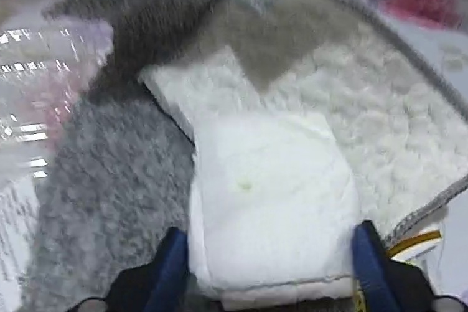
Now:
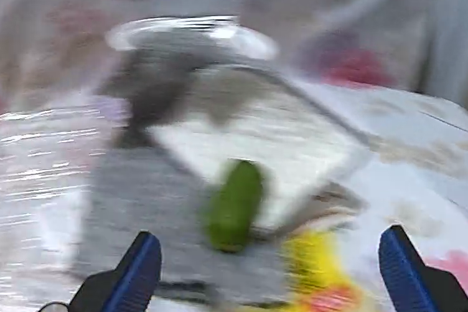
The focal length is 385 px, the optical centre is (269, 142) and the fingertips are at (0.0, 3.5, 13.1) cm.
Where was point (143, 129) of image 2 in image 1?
[140, 72]
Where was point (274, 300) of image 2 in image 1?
out of view
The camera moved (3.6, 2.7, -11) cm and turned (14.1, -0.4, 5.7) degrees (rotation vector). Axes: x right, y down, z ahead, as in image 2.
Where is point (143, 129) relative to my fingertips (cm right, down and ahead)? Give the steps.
Match in image 1: (140, 72)
Lens distortion: small
Without the rotation = (140, 72) rotated by (-14.1, 0.4, -5.7) degrees = (143, 180)
Shift in y = 180 - 129 = 51 px
Pixels from centre = 180 - 142 = 38 px
Depth = (focal length * move down - pixels from centre * move ahead) / shift = (385 * 2.7 - 38 * (-11)) / 51 = (1039.5 - (-418)) / 51 = 1457.5 / 51 = 28.6 cm
Right of the camera ~ -9.7 cm
Down from the camera ~ -1.0 cm
From the fingertips = (right, down, depth) - fingertips = (-9.7, -1.0, 28.6) - (0.0, 3.5, 13.1) = (-9.7, -4.5, 15.5) cm
Between the fingers? no
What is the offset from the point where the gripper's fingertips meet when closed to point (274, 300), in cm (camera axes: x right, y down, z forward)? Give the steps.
Match in image 1: out of view, so can't triangulate
Depth by eye ~ 20.4 cm
Right of the camera ~ 0.3 cm
Down from the camera ~ 8.9 cm
From the fingertips = (right, down, depth) - fingertips = (0.3, 8.9, 20.4) - (0.0, 3.5, 13.1) = (0.3, 5.4, 7.3) cm
Between the fingers? no
